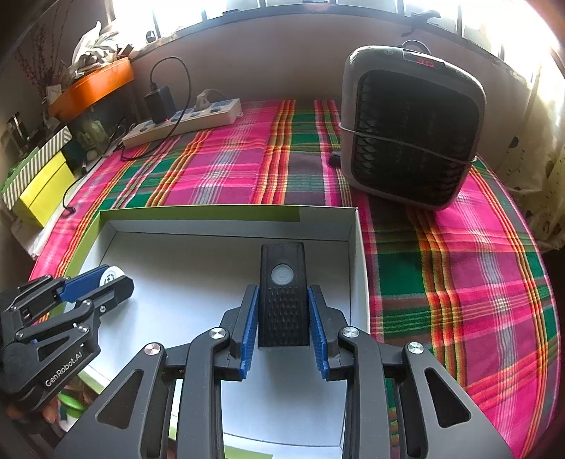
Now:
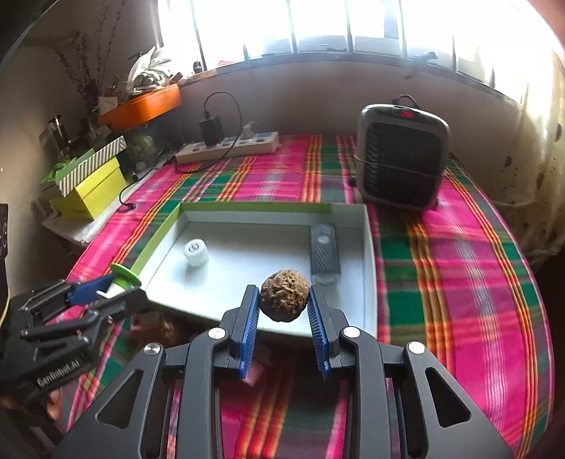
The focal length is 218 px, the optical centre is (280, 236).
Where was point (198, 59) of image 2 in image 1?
[152, 27]
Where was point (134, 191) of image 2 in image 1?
[79, 189]
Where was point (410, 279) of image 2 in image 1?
[421, 328]
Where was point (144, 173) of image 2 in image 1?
[93, 164]
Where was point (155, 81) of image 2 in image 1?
[99, 59]
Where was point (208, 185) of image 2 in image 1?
[146, 175]
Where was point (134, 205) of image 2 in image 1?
[74, 209]
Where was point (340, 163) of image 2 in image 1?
[317, 134]
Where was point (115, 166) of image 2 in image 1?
[61, 162]
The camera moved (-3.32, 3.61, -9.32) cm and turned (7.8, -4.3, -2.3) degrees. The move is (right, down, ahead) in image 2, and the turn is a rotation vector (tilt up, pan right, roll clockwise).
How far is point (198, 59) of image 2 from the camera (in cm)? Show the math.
Match in image 1: (152, 27)
Lens distortion: too large to triangulate
Depth by eye: about 46.7 cm
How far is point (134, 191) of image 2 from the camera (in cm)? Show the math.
Match in image 1: (79, 189)
Lens distortion: too large to triangulate
Depth by eye: about 42.4 cm
